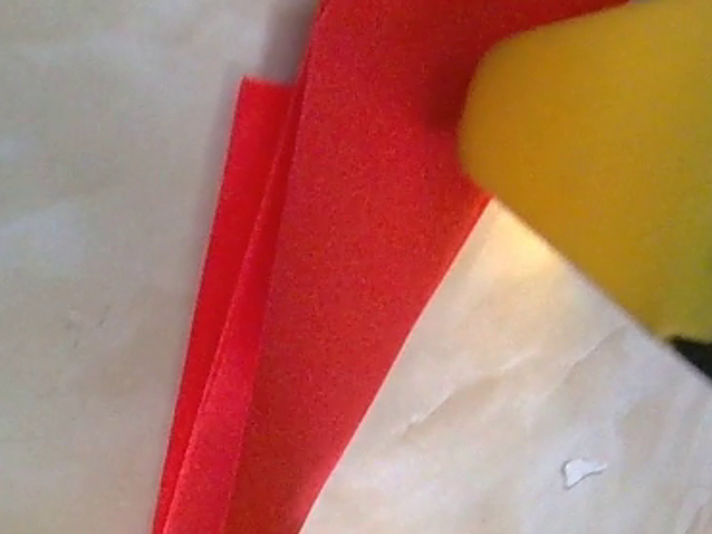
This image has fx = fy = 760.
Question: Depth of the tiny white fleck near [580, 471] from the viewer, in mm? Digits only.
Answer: 153

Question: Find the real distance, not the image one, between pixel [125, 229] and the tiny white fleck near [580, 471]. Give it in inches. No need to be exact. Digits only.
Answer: 4

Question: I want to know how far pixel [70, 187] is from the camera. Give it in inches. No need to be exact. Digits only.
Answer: 3

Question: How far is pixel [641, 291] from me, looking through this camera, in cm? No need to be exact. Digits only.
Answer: 7

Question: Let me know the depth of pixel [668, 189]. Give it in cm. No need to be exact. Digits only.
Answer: 7

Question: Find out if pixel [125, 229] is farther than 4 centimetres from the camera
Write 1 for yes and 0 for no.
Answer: 1

